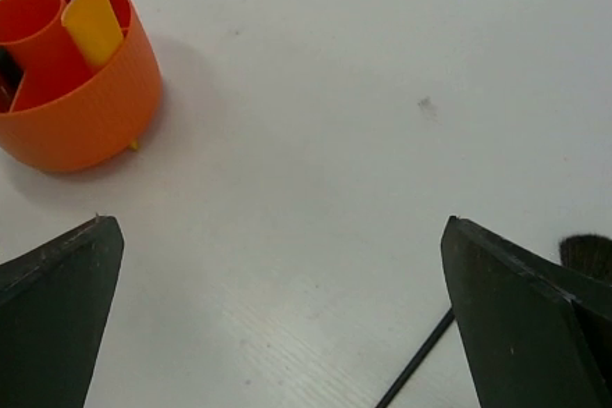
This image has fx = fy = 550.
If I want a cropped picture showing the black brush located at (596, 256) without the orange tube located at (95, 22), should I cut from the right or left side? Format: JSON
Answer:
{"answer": "left"}
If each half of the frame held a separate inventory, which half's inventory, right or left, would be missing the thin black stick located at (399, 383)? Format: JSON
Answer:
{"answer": "left"}
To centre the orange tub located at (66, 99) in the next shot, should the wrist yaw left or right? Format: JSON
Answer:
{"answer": "left"}
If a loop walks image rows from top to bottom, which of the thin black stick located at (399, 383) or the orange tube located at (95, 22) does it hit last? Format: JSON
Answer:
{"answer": "the thin black stick"}
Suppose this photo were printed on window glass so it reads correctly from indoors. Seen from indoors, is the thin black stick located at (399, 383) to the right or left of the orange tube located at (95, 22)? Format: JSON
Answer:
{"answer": "right"}
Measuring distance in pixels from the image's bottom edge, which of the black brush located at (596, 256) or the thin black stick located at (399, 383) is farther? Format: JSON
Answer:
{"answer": "the black brush"}
